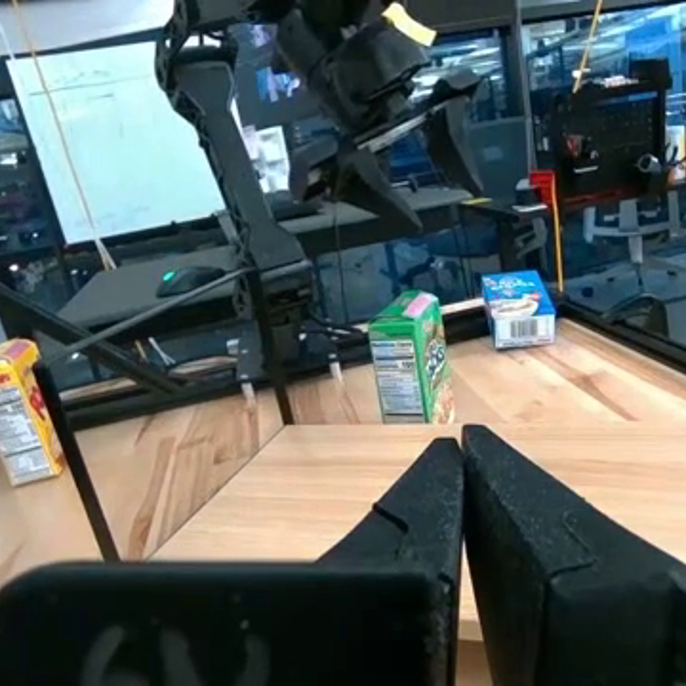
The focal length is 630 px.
Input: In this image, would the yellow box at x=14, y=412 be right or left of the blue box at x=517, y=311?
Output: left
Input: Is the blue box at x=517, y=311 narrow enough to fit in the gripper, which opens to 0.1 m? (Y/N)
Output: Y
